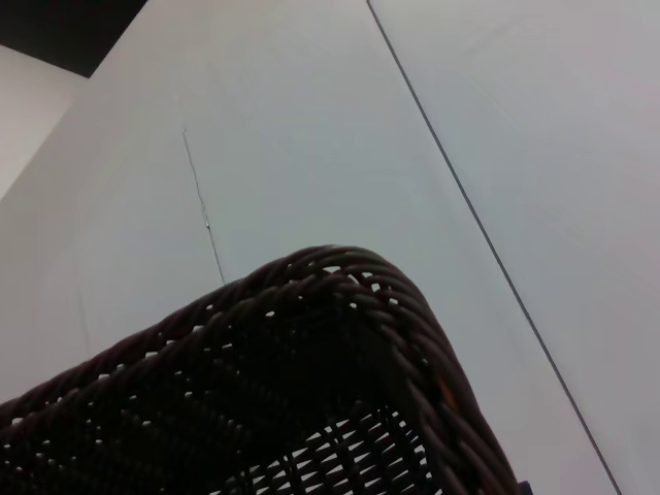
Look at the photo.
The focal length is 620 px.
What's the camera depth reading for pixel (358,170)?
A: 138 cm B: 79 cm C: 241 cm D: 420 cm
B
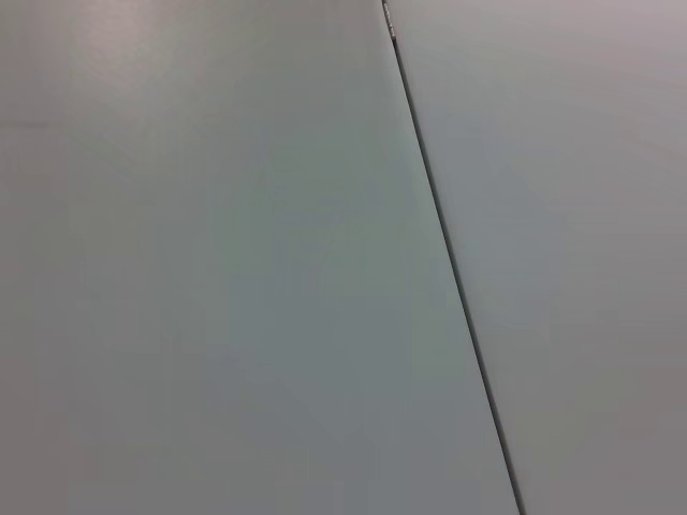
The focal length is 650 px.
What's the camera depth reading for pixel (594,117)?
A: 99 cm B: 47 cm
B
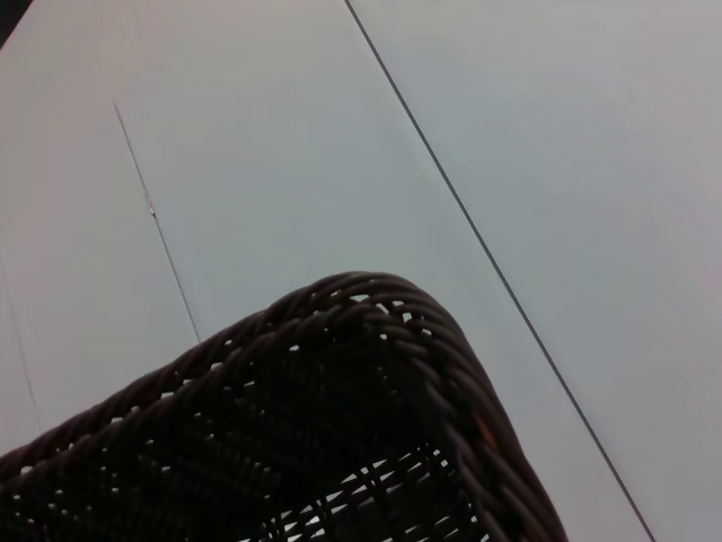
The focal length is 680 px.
What's the camera depth reading for pixel (257,293)?
A: 143 cm B: 81 cm
B
